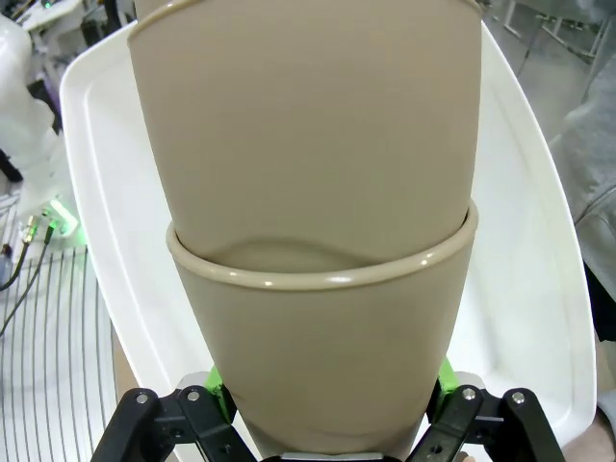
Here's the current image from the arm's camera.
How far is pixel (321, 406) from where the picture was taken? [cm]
8.0 centimeters.

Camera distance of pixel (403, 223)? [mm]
61 millimeters.

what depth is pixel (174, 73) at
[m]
0.052 meters.

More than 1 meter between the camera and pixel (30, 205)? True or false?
False.

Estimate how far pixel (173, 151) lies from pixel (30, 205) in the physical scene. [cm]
69.6 centimeters.

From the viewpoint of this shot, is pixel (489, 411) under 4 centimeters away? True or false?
False.

